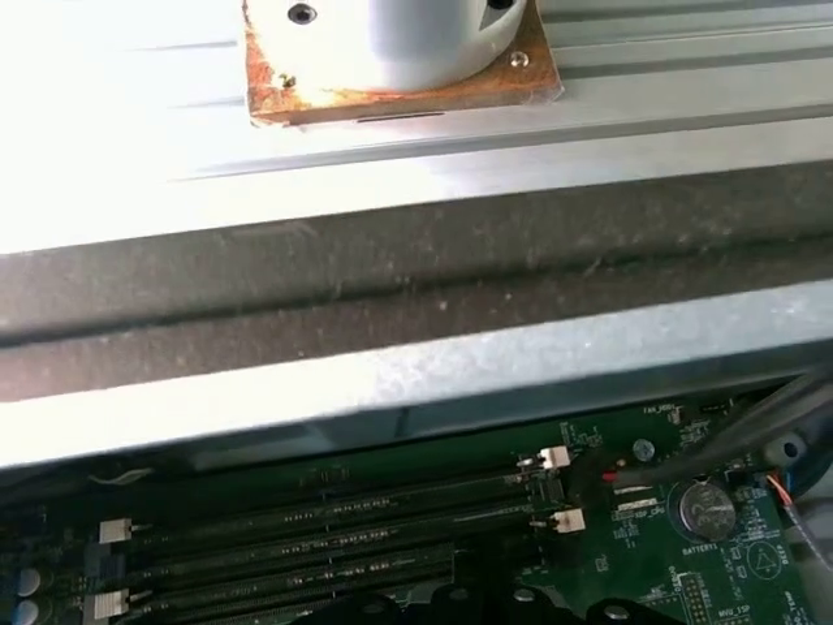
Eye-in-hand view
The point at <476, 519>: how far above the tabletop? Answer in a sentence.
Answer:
Its height is 0.020 m.
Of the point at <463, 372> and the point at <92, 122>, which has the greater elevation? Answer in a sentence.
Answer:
It's the point at <463, 372>.
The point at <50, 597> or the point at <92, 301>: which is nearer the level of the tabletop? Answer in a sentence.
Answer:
The point at <50, 597> is lower.
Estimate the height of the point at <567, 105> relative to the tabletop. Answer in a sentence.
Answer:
Its height is 0.000 m.
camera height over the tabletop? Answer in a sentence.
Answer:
It's 0.211 m up.
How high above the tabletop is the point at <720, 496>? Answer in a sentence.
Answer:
Its height is 0.021 m.
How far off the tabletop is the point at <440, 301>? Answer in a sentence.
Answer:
It's 0.167 m up.
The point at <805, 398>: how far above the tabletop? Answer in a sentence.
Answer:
It's 0.100 m up.
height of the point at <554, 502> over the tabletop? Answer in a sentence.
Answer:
Its height is 0.028 m.
